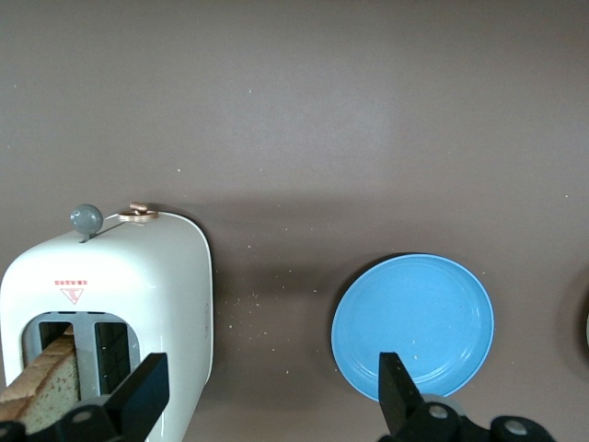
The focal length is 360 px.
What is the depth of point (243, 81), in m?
0.394
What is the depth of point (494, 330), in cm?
45.7
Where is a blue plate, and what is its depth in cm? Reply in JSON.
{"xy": [418, 306], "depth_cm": 44.3}
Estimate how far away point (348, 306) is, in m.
0.433
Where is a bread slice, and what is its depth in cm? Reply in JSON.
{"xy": [43, 391], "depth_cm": 24.2}
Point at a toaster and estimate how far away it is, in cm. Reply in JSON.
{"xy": [130, 283], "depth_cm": 26.6}
